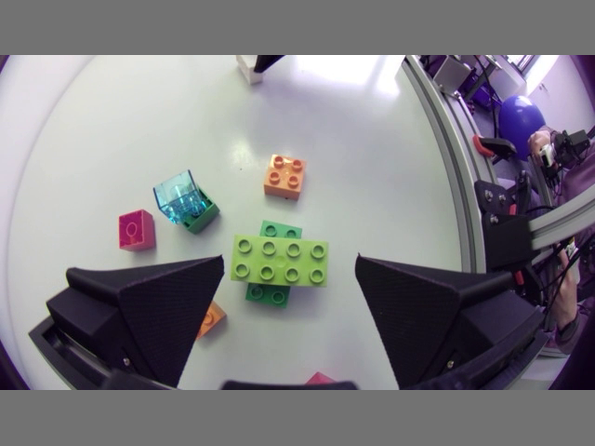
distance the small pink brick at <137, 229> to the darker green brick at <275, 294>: 5.2 inches
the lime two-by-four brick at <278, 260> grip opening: 1.2 inches
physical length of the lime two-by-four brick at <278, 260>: 2.5 inches
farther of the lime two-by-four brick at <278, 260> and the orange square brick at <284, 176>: the orange square brick
